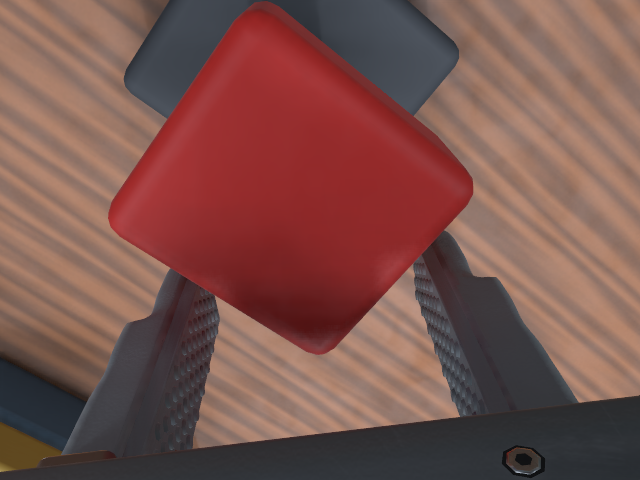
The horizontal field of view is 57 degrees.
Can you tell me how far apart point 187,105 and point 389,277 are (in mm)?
51

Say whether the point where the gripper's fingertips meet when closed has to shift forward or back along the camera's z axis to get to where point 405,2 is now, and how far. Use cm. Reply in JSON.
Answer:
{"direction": "forward", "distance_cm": 9.6}

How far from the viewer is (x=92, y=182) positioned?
36.2 centimetres

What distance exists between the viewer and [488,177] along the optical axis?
371 mm

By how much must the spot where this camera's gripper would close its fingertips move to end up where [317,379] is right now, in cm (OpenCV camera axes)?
(0.0, 9.2, 26.8)

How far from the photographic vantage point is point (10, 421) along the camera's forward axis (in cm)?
37.6

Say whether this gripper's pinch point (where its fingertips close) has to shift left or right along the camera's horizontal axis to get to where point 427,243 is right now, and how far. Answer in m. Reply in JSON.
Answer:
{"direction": "right", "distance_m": 0.023}

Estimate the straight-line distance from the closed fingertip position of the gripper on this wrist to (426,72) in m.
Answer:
0.146

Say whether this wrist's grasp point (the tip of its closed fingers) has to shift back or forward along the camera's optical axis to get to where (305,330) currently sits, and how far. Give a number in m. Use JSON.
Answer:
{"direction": "back", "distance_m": 0.040}

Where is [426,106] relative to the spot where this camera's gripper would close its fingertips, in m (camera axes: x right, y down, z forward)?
(0.065, -0.090, 0.187)

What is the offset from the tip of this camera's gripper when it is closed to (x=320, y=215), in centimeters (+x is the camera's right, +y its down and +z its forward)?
(0.2, -1.5, -5.1)

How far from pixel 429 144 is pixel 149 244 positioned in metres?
0.057

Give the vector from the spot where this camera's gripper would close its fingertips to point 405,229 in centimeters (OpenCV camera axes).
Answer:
(1.8, -1.2, -4.9)

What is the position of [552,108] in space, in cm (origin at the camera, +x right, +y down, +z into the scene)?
(14.0, -7.9, 35.5)

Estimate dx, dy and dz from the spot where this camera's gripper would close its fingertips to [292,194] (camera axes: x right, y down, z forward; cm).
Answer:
(-0.3, -1.9, -5.3)

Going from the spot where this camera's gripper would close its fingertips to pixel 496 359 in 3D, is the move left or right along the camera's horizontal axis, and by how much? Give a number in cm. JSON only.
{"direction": "right", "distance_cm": 3.3}

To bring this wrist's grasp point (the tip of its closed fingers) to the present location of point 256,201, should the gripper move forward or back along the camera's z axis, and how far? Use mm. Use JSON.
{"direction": "back", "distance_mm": 53}

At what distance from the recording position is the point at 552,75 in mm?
346

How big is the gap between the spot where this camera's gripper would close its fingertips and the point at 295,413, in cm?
30.6

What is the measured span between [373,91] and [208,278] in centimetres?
4.9
